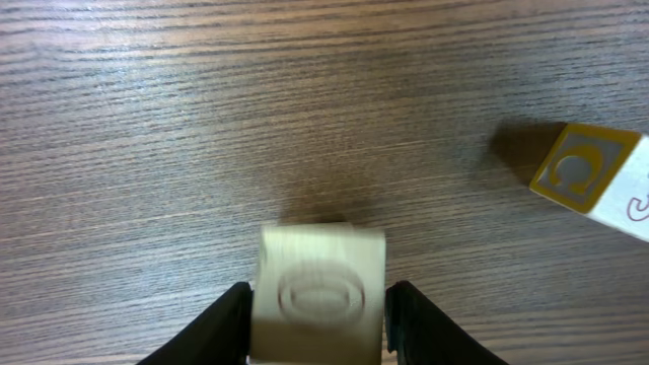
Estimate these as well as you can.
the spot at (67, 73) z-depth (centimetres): 11
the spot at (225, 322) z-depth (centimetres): 7
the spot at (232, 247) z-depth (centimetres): 13
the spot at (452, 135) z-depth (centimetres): 13
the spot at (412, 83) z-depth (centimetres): 12
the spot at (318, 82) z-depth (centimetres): 12
